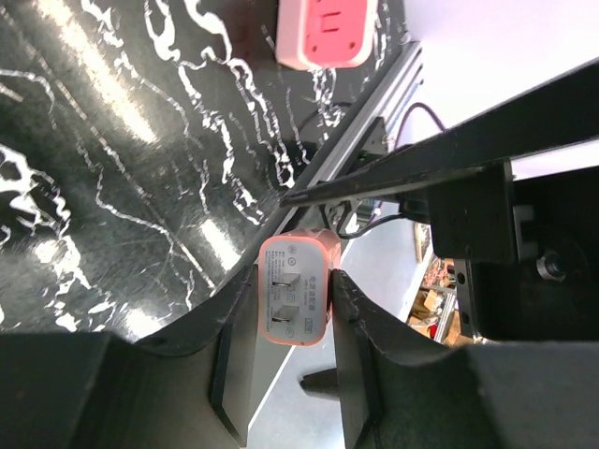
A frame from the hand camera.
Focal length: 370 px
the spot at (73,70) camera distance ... 19.5 cm
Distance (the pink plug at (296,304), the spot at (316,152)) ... 30.9 cm
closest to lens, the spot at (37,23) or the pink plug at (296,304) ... The pink plug at (296,304)
